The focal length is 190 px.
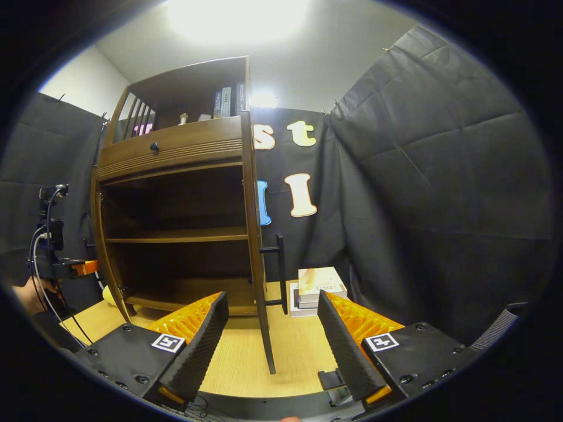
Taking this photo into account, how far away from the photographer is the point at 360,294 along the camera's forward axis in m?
0.180

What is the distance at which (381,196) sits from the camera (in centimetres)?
16.4

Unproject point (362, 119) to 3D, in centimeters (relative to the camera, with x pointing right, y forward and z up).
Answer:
(9.3, 17.5, 11.7)

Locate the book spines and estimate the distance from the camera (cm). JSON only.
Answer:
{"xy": [226, 101], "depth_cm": 11.7}

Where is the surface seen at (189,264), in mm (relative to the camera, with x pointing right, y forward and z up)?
(-86, 154, -56)

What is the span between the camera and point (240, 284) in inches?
5.59

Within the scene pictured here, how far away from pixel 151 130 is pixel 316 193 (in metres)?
0.205

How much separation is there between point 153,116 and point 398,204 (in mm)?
258

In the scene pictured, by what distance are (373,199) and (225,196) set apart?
0.144 metres

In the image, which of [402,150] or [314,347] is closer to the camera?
[314,347]

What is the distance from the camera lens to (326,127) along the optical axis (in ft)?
0.857

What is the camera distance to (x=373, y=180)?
6.79 inches

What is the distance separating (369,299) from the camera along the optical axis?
6.63 inches

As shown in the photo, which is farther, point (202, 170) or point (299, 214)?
point (299, 214)

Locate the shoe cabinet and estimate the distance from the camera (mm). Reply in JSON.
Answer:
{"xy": [172, 194], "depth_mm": 148}

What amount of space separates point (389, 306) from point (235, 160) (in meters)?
0.199

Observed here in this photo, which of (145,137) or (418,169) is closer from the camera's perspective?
(145,137)

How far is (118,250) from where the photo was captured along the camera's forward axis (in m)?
0.093

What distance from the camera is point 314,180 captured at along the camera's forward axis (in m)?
0.228
